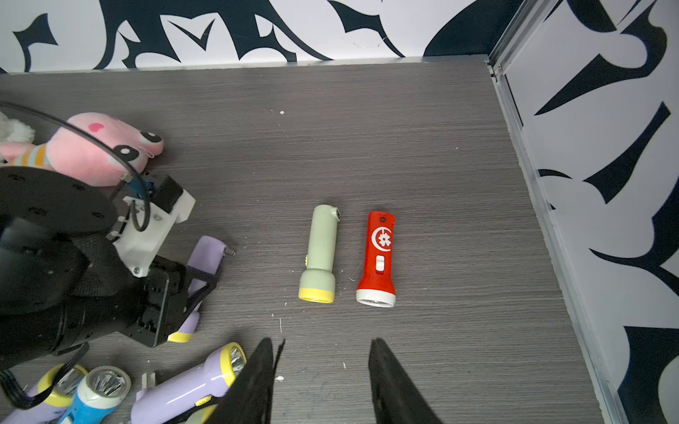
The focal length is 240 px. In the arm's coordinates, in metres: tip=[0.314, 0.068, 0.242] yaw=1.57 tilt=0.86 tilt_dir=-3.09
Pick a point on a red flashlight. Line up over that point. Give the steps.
Red flashlight: at (376, 293)
Spot straight below the gripper: (339, 329)
Gap right in the image ~ 0.045 m
Gap up in the image ~ 0.037 m
Image right, in the arm's axes = (cos(yaw), sin(yaw)) = (cos(1.57), sin(1.57)) = (0.001, 1.000)
Image up, in the arm's axes = (-sin(yaw), cos(yaw)) = (-1.000, 0.001)
Move = gap right * image right + gap up * image up = 0.045 * (0.001, 1.000) + 0.037 * (-1.000, 0.001) = (-0.037, 0.045) m
Target = tip + move = (0.314, 0.068) + (-0.037, 0.045) = (0.277, 0.113) m
Length of the move = sqrt((-0.037)**2 + 0.045**2) = 0.058 m
Lined up before the move (within 0.02 m)? 0.058 >= 0.02, so no
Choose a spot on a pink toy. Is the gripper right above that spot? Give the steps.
Pink toy: at (67, 155)
Spot straight below the gripper: (339, 329)
Gap right in the image ~ -0.346 m
Gap up in the image ~ 0.190 m
Image right, in the arm's axes = (cos(yaw), sin(yaw)) = (cos(1.57), sin(1.57)) = (0.001, 1.000)
Image up, in the arm's axes = (-sin(yaw), cos(yaw)) = (-1.000, 0.001)
Move = gap right * image right + gap up * image up = -0.346 * (0.001, 1.000) + 0.190 * (-1.000, 0.001) = (-0.190, -0.346) m
Target = tip + move = (0.314, 0.068) + (-0.190, -0.346) = (0.124, -0.278) m
Length of the move = sqrt((-0.190)**2 + (-0.346)**2) = 0.395 m
Lined up (within 0.02 m)? 0.395 >= 0.02, so no
